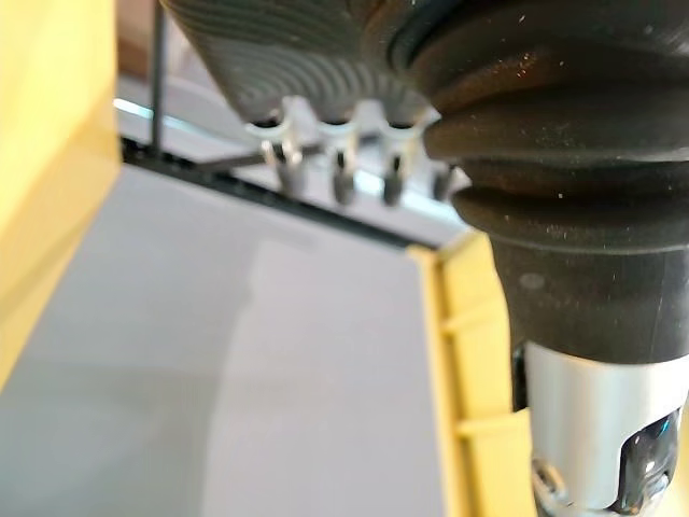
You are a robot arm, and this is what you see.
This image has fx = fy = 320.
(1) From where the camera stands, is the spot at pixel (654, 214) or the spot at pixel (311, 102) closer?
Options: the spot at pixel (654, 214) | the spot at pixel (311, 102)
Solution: the spot at pixel (654, 214)
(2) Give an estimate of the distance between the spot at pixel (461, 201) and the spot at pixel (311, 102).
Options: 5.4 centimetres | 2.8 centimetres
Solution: 5.4 centimetres
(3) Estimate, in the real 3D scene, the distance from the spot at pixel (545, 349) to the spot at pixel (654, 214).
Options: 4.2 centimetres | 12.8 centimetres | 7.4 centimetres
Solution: 4.2 centimetres
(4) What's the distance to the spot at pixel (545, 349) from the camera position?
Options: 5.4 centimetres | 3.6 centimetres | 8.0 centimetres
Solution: 8.0 centimetres
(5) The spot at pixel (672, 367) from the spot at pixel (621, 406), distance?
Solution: 1.4 centimetres
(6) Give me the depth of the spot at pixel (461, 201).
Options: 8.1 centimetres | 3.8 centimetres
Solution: 8.1 centimetres
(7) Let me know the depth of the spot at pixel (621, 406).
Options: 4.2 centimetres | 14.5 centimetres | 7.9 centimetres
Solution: 7.9 centimetres
